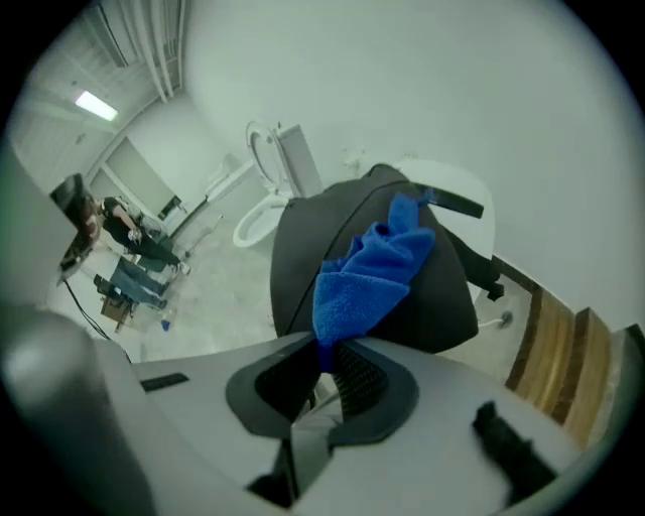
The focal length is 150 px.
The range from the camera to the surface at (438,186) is 1.2 ft.
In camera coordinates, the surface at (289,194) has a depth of 2.5 ft.
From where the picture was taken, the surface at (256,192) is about 5.0 ft away.
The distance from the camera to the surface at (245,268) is 4.1 ft.
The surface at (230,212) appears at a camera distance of 4.7 ft.
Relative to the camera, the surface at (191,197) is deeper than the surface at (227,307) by 5.7 ft.
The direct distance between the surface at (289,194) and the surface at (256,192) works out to 3.3 ft.
